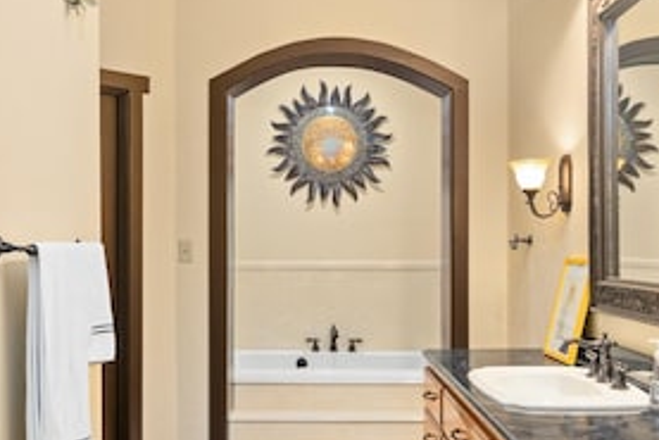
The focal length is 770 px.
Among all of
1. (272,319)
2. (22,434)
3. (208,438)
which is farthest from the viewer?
(272,319)

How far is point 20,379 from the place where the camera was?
6.38 ft

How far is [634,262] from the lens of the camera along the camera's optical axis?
2532 millimetres

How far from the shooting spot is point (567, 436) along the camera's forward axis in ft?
5.65

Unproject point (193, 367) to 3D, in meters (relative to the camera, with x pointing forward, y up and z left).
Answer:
(4.01, -0.78, 0.72)

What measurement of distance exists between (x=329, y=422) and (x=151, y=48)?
217cm

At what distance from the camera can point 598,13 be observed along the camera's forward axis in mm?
2811

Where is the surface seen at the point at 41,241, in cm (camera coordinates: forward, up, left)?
(211, -6, 80)

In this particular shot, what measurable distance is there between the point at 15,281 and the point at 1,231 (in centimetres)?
16

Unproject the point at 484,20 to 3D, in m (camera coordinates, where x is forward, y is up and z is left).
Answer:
(4.16, 1.04, -0.81)

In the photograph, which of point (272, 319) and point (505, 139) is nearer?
point (505, 139)

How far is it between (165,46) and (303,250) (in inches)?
80.9

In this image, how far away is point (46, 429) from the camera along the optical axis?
1862 mm

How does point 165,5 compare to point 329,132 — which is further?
point 329,132

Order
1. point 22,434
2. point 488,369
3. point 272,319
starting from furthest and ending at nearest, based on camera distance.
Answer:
point 272,319
point 488,369
point 22,434

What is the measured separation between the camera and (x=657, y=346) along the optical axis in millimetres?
2116

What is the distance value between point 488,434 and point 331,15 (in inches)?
108

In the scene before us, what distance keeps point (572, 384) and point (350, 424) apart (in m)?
1.82

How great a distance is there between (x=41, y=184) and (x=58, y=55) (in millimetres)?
416

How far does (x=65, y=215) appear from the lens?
2.31 metres

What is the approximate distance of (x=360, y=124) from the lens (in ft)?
18.5

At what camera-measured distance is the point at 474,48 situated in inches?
163
